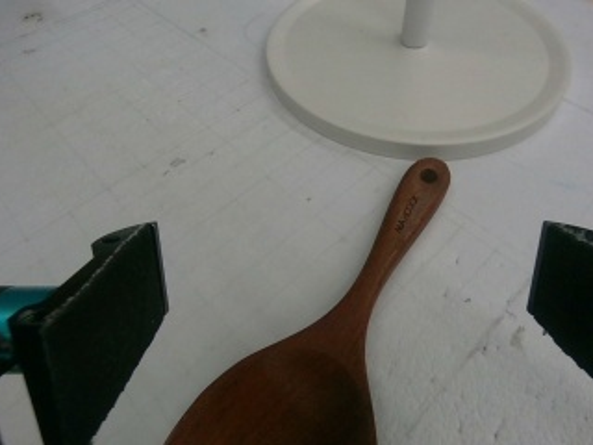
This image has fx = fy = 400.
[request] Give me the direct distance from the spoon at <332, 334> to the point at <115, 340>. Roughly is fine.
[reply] It comes to 103 millimeters.
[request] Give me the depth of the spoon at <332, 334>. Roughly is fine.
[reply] Approximately 160 millimeters.
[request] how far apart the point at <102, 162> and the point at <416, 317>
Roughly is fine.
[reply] It comes to 196 millimeters.
